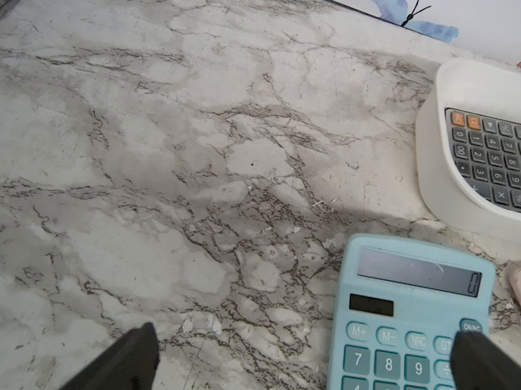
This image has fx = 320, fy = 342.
- the light blue calculator seen at <414, 290> forward distance from tips along the gripper's pointing direction: 108 millimeters.
- left/right shift for the light blue calculator seen at <414, 290>: Right 82 millimeters.
